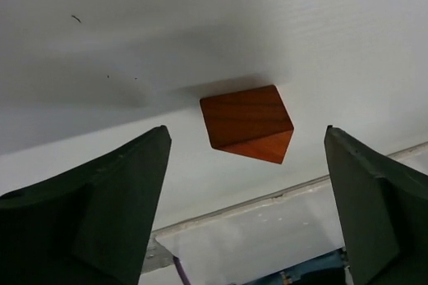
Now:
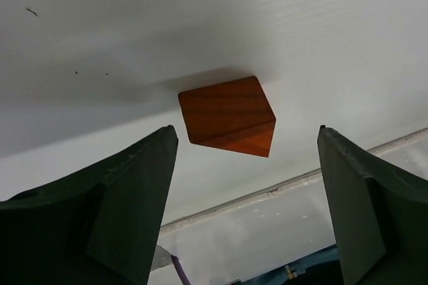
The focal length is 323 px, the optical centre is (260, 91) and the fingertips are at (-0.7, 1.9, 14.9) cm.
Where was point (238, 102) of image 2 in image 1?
[258, 110]
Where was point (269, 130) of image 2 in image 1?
[286, 138]
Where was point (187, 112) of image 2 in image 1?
[209, 118]
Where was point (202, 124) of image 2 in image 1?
[223, 130]
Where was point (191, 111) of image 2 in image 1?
[213, 117]
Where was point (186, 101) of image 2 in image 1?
[207, 107]
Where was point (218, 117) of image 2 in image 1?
[238, 125]
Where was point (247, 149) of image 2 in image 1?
[264, 155]
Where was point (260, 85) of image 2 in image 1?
[279, 95]
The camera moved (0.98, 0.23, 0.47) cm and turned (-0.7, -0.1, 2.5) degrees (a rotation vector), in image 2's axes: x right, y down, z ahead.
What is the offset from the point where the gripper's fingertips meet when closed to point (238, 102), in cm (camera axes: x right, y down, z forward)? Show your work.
Match in image 1: (258, 110)
Lens distortion: small
Corrected for the turn = (258, 110) rotated by (0.7, 0.1, -2.5) degrees = (259, 106)
Parallax in x = 259 - 238 = 21 px
Pixels from centre = 259 - 260 = -1 px
Depth = (focal length * move right - pixels from centre * move ahead) / parallax = (323 * 0.98 - (-1) * 0.47) / 21 = (316.54 - (-0.47)) / 21 = 317.01 / 21 = 15.1 cm
Right of the camera = (x - centre x) * depth / focal length = (238 - 260) * 15.1 / 323 = -1.0 cm
Down from the camera = (y - centre y) * depth / focal length = (102 - 91) * 15.1 / 323 = 0.5 cm
Offset = (right, down, depth) - fingertips = (-1.0, 0.5, 15.1) - (-0.7, 1.9, 14.9) = (-0.3, -1.4, 0.2) cm
Between the fingers? maybe
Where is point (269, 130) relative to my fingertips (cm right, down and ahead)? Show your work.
Match in image 1: (286, 138)
Lens distortion: small
Corrected for the turn = (286, 138) rotated by (0.7, 0.1, -2.5) degrees = (288, 133)
Parallax in x = 288 - 269 = 19 px
Pixels from centre = 288 - 260 = 28 px
Depth = (focal length * move right - pixels from centre * move ahead) / parallax = (323 * 0.98 - 28 * 0.47) / 19 = (316.54 - 13.16) / 19 = 303.38 / 19 = 16.0 cm
Right of the camera = (x - centre x) * depth / focal length = (269 - 260) * 16.0 / 323 = 0.4 cm
Down from the camera = (y - centre y) * depth / focal length = (130 - 91) * 16.0 / 323 = 1.9 cm
Offset = (right, down, depth) - fingertips = (0.4, 1.9, 16.0) - (-0.7, 1.9, 14.9) = (1.1, 0.0, 1.1) cm
Between the fingers? maybe
